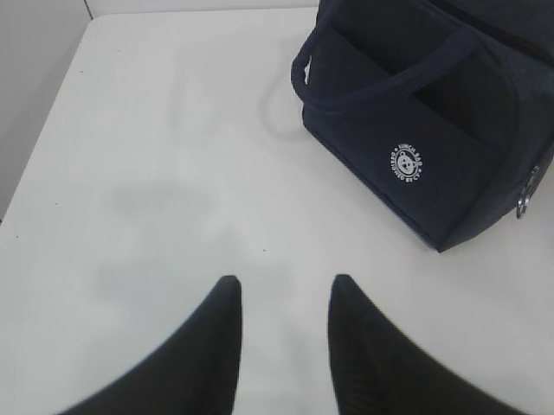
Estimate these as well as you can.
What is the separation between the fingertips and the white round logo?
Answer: It's 27.9 cm.
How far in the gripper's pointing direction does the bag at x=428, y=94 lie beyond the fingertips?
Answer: Roughly 22.5 cm ahead of the tips.
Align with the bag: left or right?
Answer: Right, I think.
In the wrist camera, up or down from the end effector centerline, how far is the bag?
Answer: Should be 3.0 cm up.
